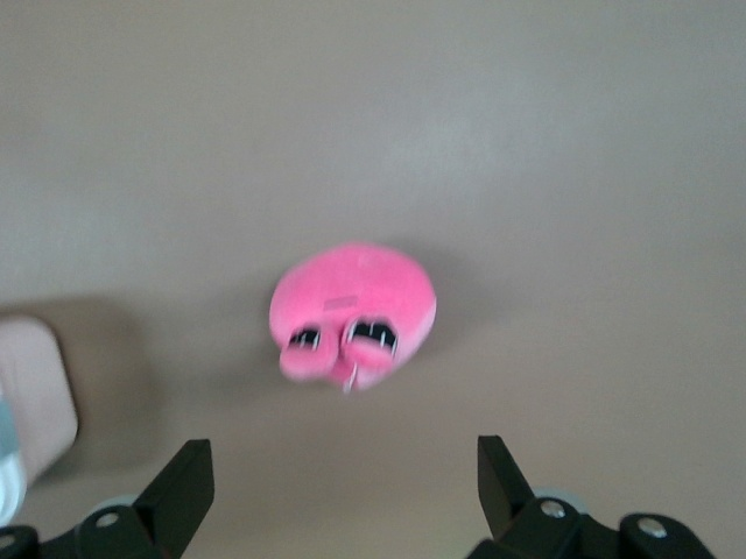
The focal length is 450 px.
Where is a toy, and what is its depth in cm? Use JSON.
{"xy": [352, 308], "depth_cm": 45.4}
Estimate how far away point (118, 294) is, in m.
0.60
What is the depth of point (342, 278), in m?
0.47
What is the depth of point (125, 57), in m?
0.56
